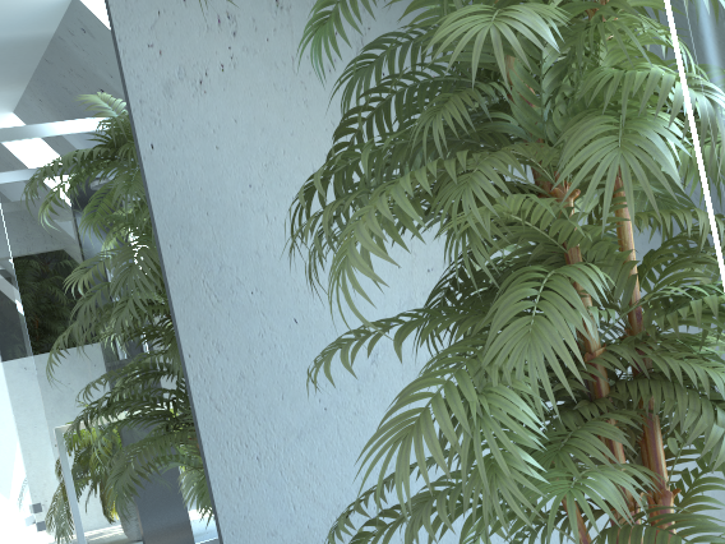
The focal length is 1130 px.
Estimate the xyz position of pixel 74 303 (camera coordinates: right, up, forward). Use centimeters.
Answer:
(-64, -7, 253)

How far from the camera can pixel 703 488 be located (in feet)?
5.97

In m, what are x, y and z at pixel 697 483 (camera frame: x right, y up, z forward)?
(0.55, -0.34, 1.84)

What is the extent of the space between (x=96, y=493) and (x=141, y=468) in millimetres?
114

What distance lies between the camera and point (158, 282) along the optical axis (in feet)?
8.57

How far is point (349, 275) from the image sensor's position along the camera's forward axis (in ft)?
4.77

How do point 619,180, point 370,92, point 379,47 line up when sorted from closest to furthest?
point 619,180 → point 370,92 → point 379,47

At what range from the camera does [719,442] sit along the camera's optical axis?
1.56 m

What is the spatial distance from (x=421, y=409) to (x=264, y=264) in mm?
1250

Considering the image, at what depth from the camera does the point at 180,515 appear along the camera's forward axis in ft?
8.42

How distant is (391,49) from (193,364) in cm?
94

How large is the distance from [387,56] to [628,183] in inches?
28.2

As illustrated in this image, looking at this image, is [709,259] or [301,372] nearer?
[709,259]

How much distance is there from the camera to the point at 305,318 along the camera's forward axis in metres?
2.73

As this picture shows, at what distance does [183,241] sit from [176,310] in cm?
16

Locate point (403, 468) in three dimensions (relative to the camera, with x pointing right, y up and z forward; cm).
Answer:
(5, -25, 144)

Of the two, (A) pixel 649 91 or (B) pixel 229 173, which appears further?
(B) pixel 229 173

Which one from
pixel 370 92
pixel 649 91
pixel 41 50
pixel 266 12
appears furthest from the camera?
pixel 266 12

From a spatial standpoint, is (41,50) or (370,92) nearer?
(370,92)

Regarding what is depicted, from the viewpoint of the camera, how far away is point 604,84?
4.94 feet

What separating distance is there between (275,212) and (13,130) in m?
0.63

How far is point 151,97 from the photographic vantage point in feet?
8.67

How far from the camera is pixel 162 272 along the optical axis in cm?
262
